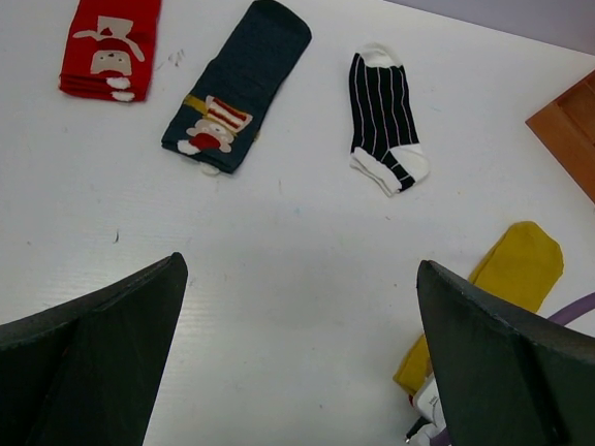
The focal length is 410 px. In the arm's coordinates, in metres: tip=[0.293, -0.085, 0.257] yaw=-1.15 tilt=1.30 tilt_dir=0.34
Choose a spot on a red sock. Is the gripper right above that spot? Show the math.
Red sock: at (110, 46)
Spot straight below the gripper: (230, 341)
Offset right in the picture ≈ -0.157 m
Offset up in the picture ≈ 0.287 m
Picture right, in the arm's axes = (cos(yaw), sin(yaw)) = (cos(-1.15), sin(-1.15)) = (0.408, -0.913)
Picture up, in the arm's axes = (-sin(yaw), cos(yaw)) = (0.913, 0.408)
Move = offset right × picture right + offset up × picture up = -0.157 × (0.408, -0.913) + 0.287 × (0.913, 0.408) = (0.198, 0.260) m
New position = tip + move = (0.293, -0.085) + (0.198, 0.260) = (0.491, 0.175) m
Length of the move = √(0.198² + 0.260²) = 0.327 m
Lined up (within 0.02 m)? 0.327 ≥ 0.02, so no
